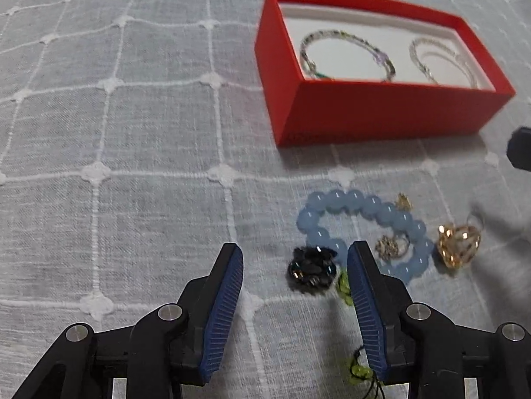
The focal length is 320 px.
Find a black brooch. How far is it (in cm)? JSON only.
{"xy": [311, 269], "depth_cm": 14.6}
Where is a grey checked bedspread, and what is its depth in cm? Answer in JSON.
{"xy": [124, 45], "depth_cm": 20.4}
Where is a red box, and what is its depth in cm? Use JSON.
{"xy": [384, 114], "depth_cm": 18.7}
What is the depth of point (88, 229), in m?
0.134
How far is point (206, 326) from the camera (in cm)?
7.3
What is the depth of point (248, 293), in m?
0.143
